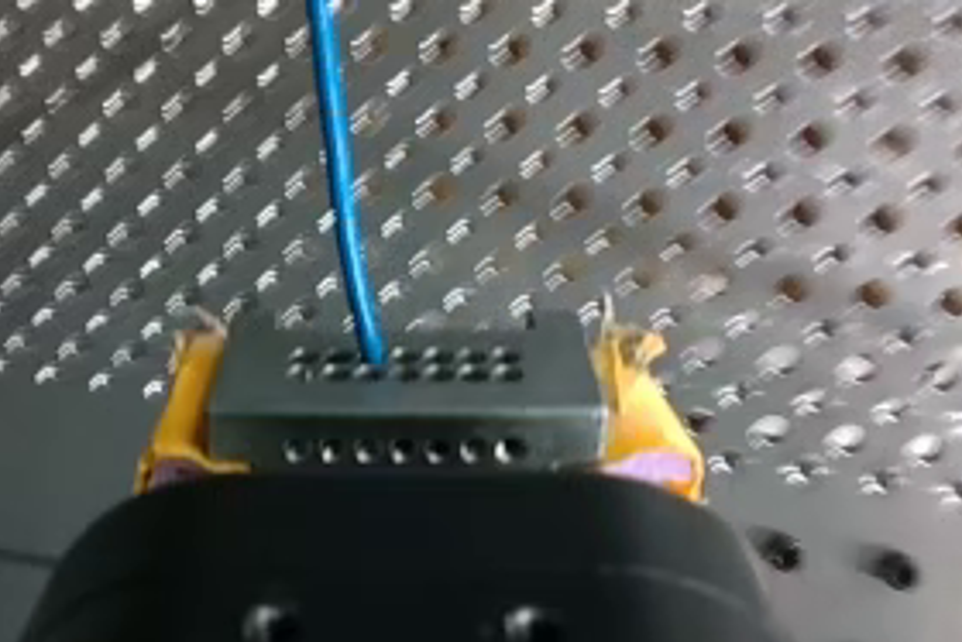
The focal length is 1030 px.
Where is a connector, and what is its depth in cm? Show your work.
Position in the image: (403, 427)
Endpoints: (214, 389), (599, 389)
Span in pixels = 599 - 214 = 385 px
Actual span: about 4.3 cm
Distance = focal length * actual span / span in pixels = 1030 * 4.3 / 385 = 11.5 cm
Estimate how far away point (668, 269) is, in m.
0.29
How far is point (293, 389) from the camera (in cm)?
11.5
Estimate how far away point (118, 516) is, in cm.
8.8
